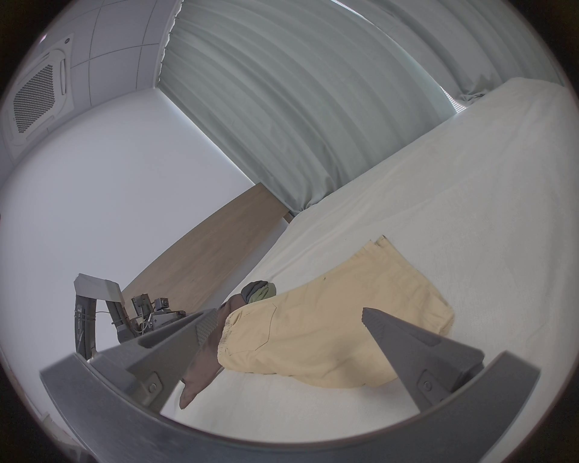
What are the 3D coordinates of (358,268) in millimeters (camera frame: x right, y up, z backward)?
(138, -72, -290)

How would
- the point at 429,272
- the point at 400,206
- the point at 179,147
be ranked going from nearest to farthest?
the point at 429,272
the point at 400,206
the point at 179,147

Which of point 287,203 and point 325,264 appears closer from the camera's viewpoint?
point 325,264

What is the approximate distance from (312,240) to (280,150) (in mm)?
868

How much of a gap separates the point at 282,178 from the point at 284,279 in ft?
3.30

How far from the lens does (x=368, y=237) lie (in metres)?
0.36

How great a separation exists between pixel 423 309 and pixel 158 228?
1292 millimetres

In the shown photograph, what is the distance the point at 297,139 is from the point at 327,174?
33.4 centimetres

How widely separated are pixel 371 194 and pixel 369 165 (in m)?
0.52

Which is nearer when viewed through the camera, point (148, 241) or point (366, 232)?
point (366, 232)

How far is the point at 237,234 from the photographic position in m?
1.13

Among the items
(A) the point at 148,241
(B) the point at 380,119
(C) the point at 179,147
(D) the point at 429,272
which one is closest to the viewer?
(D) the point at 429,272

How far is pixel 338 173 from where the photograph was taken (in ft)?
3.53

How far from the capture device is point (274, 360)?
0.21 metres

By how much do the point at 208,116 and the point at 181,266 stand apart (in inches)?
53.67

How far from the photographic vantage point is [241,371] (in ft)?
0.88

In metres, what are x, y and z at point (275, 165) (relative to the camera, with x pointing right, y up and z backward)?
(-0.114, 0.561, -1.272)

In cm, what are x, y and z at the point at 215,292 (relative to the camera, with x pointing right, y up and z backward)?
(-46.4, -38.2, -90.2)

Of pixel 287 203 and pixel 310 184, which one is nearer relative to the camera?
pixel 310 184

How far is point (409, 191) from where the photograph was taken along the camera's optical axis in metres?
0.36

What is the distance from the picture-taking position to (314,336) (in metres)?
0.22

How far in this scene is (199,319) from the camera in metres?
0.07

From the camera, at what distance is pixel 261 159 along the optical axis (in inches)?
50.34
